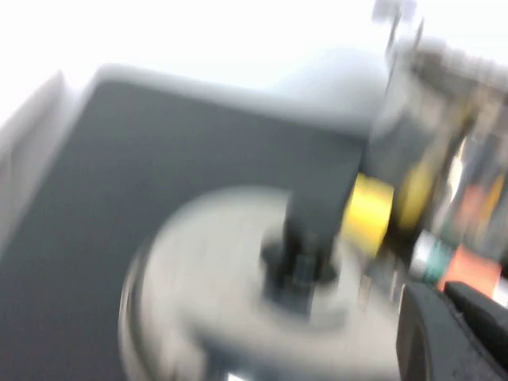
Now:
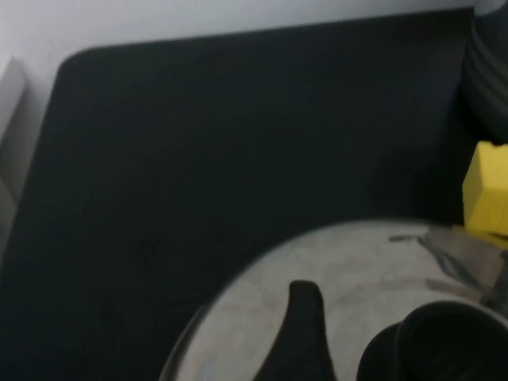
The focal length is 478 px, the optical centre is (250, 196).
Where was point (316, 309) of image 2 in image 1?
on the gripper
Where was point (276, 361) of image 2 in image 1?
on the gripper
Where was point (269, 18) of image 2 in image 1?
[250, 89]
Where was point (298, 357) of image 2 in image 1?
on the gripper
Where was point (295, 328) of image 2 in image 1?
on the gripper
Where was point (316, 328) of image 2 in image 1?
on the gripper
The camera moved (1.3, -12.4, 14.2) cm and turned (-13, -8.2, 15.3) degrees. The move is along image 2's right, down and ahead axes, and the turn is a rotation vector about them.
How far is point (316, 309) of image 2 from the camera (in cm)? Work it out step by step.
Match in image 1: it moves with the camera, so can't triangulate
Depth ≈ 9.6 cm
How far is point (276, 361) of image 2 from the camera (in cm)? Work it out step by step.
Match in image 1: it moves with the camera, so can't triangulate
Depth ≈ 7.9 cm
